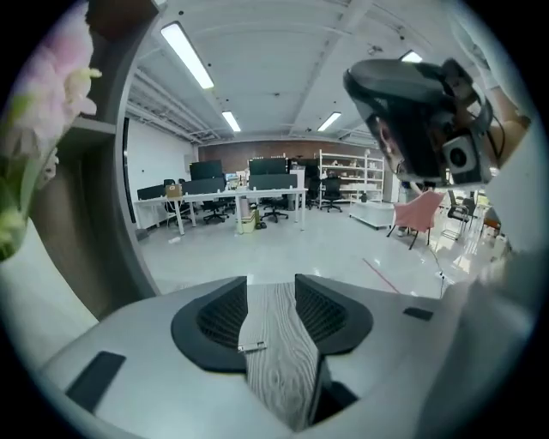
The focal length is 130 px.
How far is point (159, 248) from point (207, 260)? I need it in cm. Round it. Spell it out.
One hundred two centimetres

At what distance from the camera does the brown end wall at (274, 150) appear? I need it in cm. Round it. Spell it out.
Four hundred eleven centimetres

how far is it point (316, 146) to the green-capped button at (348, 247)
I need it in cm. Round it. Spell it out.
Not found

